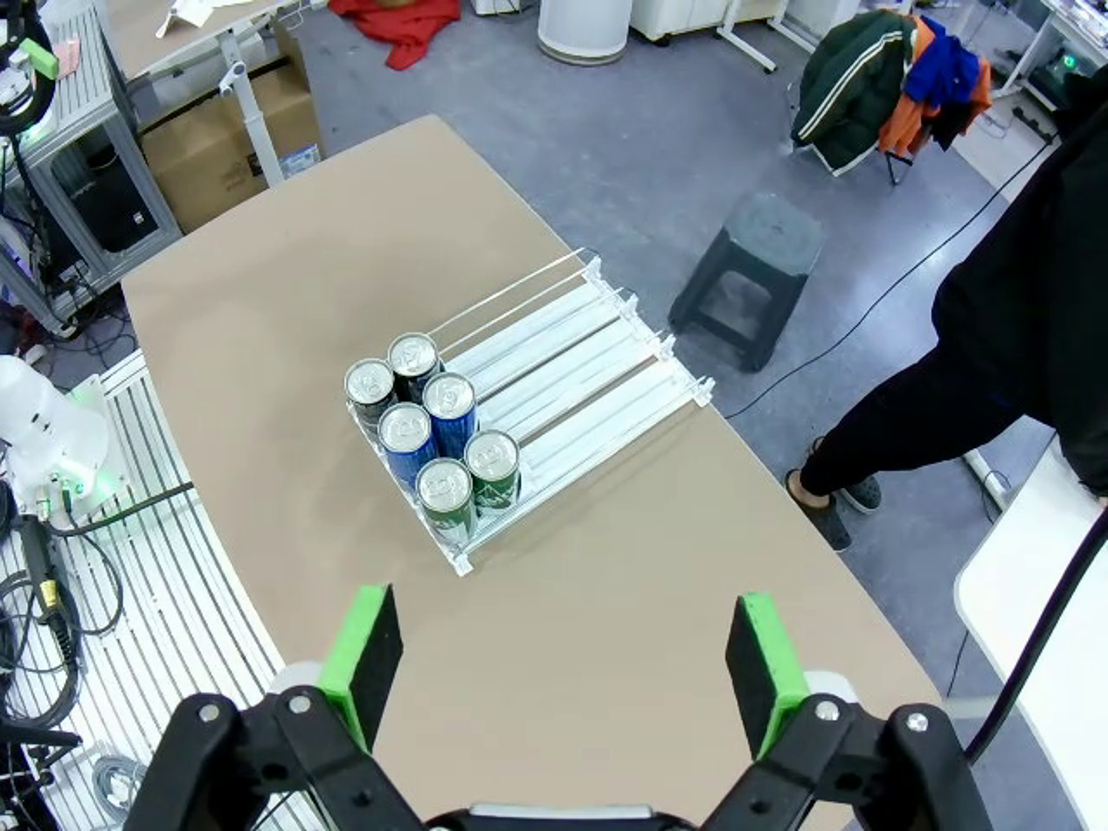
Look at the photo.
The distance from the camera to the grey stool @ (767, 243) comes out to 151.2 cm.
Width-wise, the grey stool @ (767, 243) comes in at 28.0 cm.
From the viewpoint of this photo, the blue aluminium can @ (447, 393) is 59.7 cm away.
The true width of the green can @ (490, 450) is 4.5 cm.
